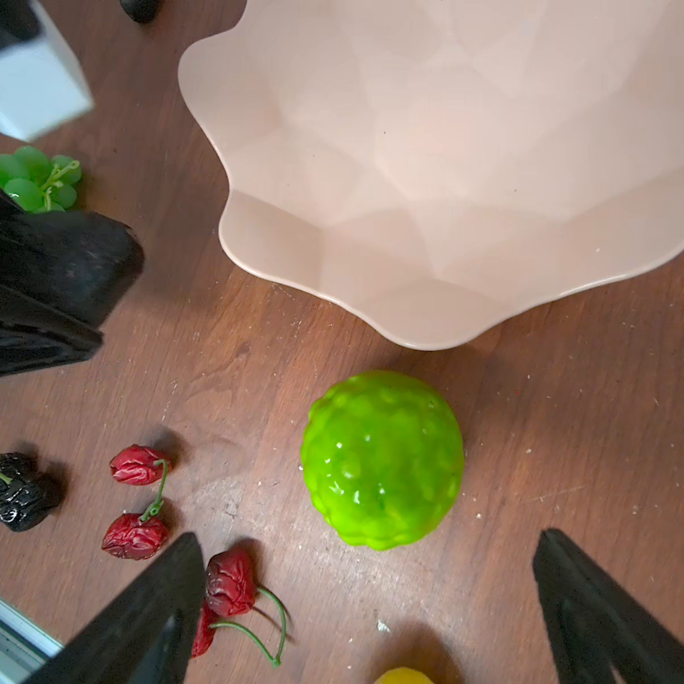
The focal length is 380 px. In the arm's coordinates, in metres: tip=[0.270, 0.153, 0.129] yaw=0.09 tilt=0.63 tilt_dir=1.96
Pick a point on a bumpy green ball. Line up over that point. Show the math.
Bumpy green ball: pixel (381, 460)
Going straight down, the gripper lands at: (396, 492)
Offset right in the image ≈ -0.006 m
Offset up in the image ≈ 0.012 m
Image right, in the arm's axes = (cos(yaw), sin(yaw)) = (cos(0.09), sin(0.09)) = (0.996, 0.090)
Image up, in the arm's axes = (-sin(yaw), cos(yaw)) = (-0.090, 0.996)
Move = offset right · image right + offset up · image up = -0.006 · (0.996, 0.090) + 0.012 · (-0.090, 0.996) = (-0.007, 0.011) m
Goal = tip + move = (0.270, 0.153) + (-0.007, 0.011) = (0.263, 0.164) m
Length of the move = √((-0.007)² + 0.011²) = 0.013 m
Lined up to begin with (within 0.02 m)? 0.013 < 0.02, so yes
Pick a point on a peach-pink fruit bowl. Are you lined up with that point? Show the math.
Peach-pink fruit bowl: pixel (466, 178)
Going straight down, the gripper lands at: (396, 492)
Offset right in the image ≈ 0.034 m
Offset up in the image ≈ 0.151 m
Image right, in the arm's axes = (cos(yaw), sin(yaw)) = (cos(0.09), sin(0.09)) = (0.996, 0.090)
Image up, in the arm's axes = (-sin(yaw), cos(yaw)) = (-0.090, 0.996)
Move = offset right · image right + offset up · image up = 0.034 · (0.996, 0.090) + 0.151 · (-0.090, 0.996) = (0.020, 0.153) m
Goal = tip + move = (0.270, 0.153) + (0.020, 0.153) = (0.290, 0.306) m
Length of the move = √(0.020² + 0.153²) = 0.154 m
Lined up (within 0.02 m)? 0.154 ≥ 0.02, so no
